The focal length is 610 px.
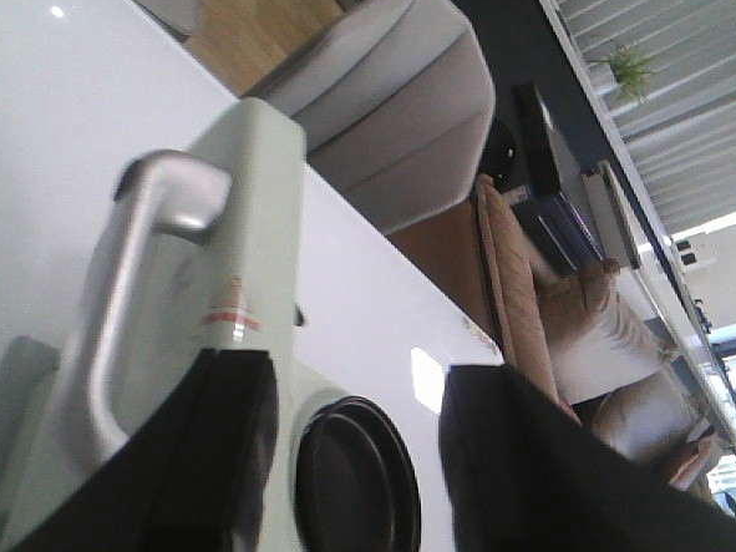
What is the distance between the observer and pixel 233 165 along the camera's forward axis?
27.0 centimetres

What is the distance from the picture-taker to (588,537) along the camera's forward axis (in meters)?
0.07

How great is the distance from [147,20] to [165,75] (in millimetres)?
62

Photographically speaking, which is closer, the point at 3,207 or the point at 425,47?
the point at 3,207

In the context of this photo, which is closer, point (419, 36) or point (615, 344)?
point (419, 36)

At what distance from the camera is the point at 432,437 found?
2.746 ft

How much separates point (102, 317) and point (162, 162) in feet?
0.23

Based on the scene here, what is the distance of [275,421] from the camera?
0.11 metres

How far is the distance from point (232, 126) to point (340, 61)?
90.6 centimetres

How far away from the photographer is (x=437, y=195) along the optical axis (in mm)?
1328

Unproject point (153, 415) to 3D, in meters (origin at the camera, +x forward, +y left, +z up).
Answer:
(0.091, 0.031, -0.020)

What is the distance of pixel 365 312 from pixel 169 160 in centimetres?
57.1

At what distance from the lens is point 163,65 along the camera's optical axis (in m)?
0.62

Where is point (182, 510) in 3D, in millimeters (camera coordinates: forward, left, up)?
(75, 22, -28)

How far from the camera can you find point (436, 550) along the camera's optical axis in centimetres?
75.2

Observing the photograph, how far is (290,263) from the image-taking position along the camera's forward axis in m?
0.26

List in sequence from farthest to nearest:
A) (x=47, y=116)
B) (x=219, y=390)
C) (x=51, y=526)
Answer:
(x=47, y=116) → (x=219, y=390) → (x=51, y=526)

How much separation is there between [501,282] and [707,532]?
170.3 centimetres

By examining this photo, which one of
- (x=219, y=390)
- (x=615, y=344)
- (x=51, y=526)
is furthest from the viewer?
(x=615, y=344)

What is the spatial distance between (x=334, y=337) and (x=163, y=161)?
493 millimetres

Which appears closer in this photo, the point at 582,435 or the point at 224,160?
the point at 582,435

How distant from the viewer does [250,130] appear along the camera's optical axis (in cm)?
28.0

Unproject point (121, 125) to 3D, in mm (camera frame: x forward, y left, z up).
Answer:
(545, 219, 134)
